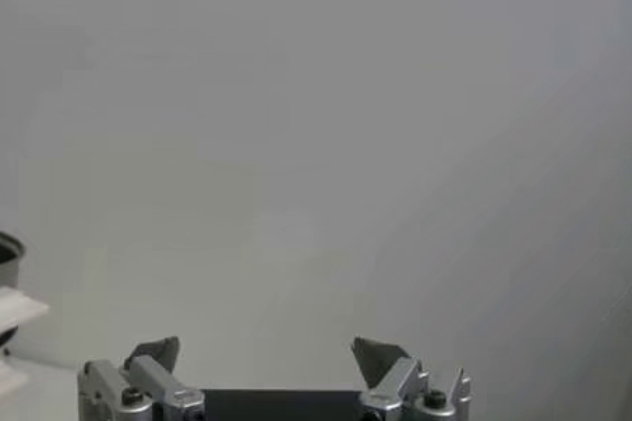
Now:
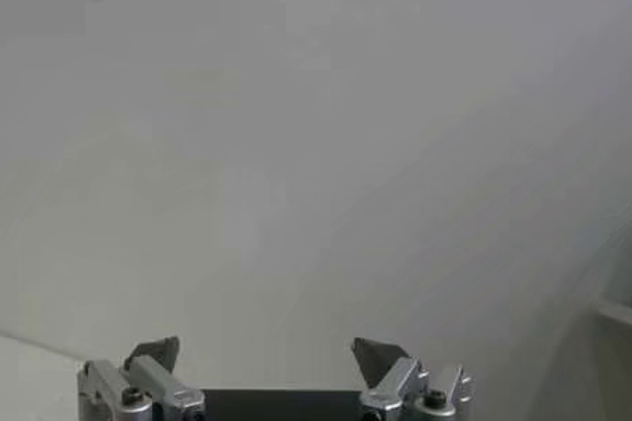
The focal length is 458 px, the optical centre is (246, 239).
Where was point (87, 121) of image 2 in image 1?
[150, 172]
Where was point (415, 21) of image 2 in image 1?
[454, 43]
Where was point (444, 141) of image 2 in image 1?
[496, 155]
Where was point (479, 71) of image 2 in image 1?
[525, 83]
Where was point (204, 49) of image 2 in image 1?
[252, 93]
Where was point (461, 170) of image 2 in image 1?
[516, 182]
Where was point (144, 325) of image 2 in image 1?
[219, 356]
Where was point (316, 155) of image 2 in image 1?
[369, 181]
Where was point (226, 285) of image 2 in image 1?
[294, 312]
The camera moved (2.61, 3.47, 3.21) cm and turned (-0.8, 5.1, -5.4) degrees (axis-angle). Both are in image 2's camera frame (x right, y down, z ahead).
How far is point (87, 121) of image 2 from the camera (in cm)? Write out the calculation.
Same point in image 1: (150, 172)
Lens distortion: small
Corrected for the turn = (150, 172) rotated by (0.8, -5.1, 5.4) degrees = (114, 153)
Shift in y = 153 − 121 = 32 px
Pixels from centre = 153 − 239 = -86 px
Depth = (focal length × move down − pixels from centre × move ahead) / shift = (458 × 3.47 − (-86) × 3.21) / 32 = (1589.26 − (-276.06)) / 32 = 1865.32 / 32 = 58.3 cm
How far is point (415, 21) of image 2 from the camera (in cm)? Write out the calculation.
Same point in image 1: (454, 43)
Lens distortion: small
Corrected for the turn = (454, 43) rotated by (0.8, -5.1, 5.4) degrees = (425, 61)
Shift in y = 61 − 21 = 40 px
Pixels from centre = 61 − 239 = -178 px
Depth = (focal length × move down − pixels from centre × move ahead) / shift = (458 × 3.47 − (-178) × 3.21) / 40 = (1589.26 − (-571.38)) / 40 = 2160.64 / 40 = 54.0 cm
